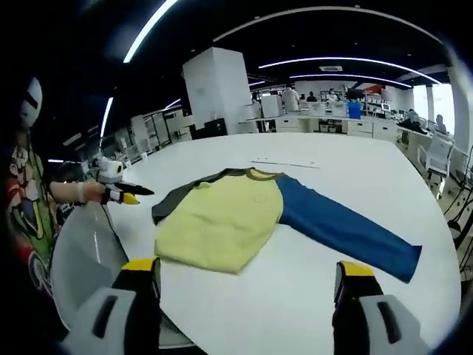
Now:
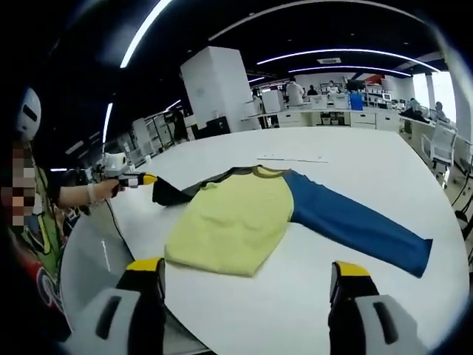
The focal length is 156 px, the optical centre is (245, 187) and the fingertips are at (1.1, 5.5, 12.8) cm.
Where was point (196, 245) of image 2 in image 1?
[186, 242]
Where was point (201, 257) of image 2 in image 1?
[190, 253]
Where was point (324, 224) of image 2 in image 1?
[312, 227]
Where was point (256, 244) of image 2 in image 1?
[244, 243]
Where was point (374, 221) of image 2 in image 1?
[362, 226]
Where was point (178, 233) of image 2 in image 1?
[169, 229]
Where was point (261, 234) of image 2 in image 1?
[249, 233]
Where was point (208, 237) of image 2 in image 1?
[198, 234]
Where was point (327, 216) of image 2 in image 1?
[315, 219]
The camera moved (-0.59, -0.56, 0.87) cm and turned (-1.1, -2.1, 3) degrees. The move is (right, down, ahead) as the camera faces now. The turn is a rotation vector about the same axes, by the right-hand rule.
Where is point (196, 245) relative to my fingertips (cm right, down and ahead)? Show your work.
Same point in image 1: (186, 242)
Lens distortion: small
Corrected for the turn = (186, 242) rotated by (1.1, 2.1, -3) degrees = (196, 241)
Parallax in y = 241 − 245 = -4 px, too small to triangulate
Depth ≈ 28.2 cm
Right of the camera ≈ -9.5 cm
Down from the camera ≈ 11.5 cm
Offset = (right, down, depth) − fingertips = (-9.5, 11.5, 28.2) − (1.1, 5.5, 12.8) = (-10.6, 6.0, 15.4) cm
Would the fingertips close on that exact spot? no
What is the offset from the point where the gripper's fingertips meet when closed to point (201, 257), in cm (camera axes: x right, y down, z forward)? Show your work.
Same point in image 1: (190, 253)
Lens distortion: too large to triangulate
Depth ≈ 26.0 cm
Right of the camera ≈ -8.0 cm
Down from the camera ≈ 12.9 cm
Offset = (right, down, depth) − fingertips = (-8.0, 12.9, 26.0) − (1.1, 5.5, 12.8) = (-9.1, 7.4, 13.2) cm
Would the fingertips close on that exact spot? no
